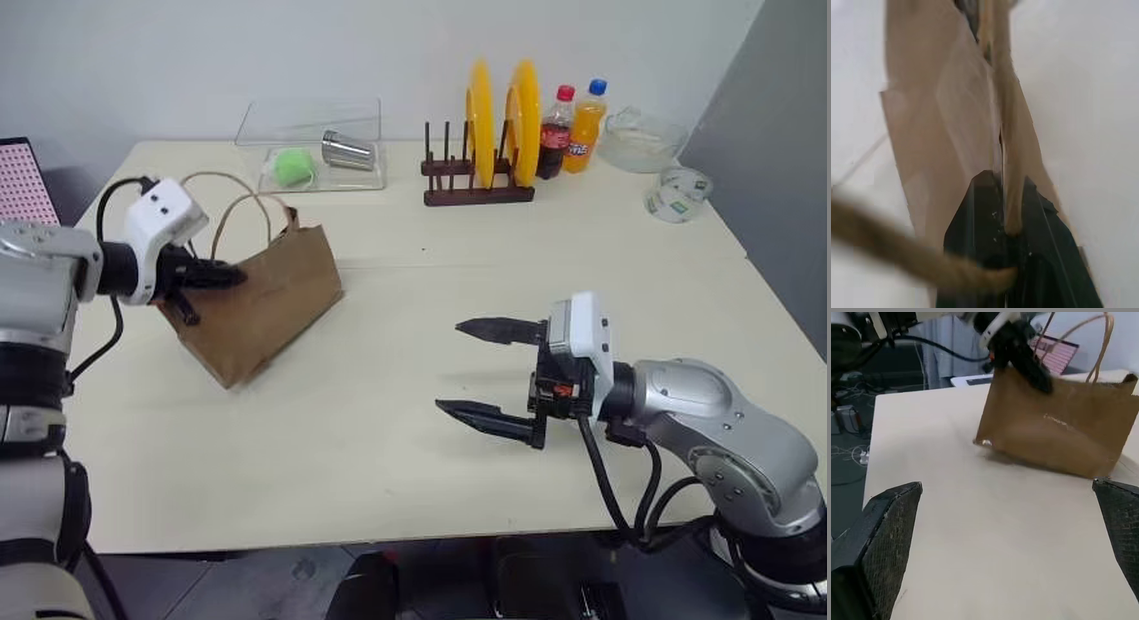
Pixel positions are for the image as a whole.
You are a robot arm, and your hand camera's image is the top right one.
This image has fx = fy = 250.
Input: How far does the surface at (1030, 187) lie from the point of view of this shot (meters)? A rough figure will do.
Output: It's 0.08 meters away.
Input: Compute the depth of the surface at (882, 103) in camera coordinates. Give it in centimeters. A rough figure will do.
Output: Depth: 23 centimeters.
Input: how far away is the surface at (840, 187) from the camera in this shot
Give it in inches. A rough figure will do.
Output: Somewhere near 9 inches.
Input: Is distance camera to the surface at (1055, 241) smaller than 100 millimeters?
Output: yes
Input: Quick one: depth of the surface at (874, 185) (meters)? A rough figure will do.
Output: The depth is 0.22 meters.
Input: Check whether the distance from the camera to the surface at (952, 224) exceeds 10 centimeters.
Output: no
